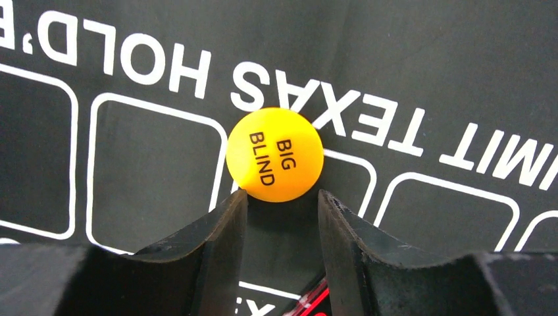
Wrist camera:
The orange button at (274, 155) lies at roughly 136 millimetres from the camera.
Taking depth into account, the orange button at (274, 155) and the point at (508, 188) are 121 millimetres apart.
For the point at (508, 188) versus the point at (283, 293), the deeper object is the point at (283, 293).
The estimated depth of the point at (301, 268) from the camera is 166 millimetres.
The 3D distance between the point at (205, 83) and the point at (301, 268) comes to 114 millimetres.
